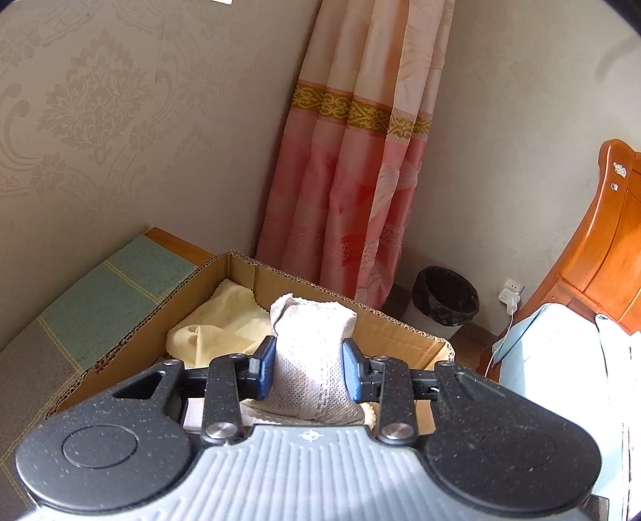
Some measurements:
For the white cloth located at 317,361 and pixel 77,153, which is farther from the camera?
Pixel 77,153, I'd say.
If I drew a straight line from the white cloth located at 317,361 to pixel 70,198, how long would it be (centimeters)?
Best guess: 34.5 cm.
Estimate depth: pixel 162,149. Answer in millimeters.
Roughly 370 mm from the viewpoint.
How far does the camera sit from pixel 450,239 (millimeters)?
Around 1009 mm.
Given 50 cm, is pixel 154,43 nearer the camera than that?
Yes.
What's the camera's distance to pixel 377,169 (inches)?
24.8 in.
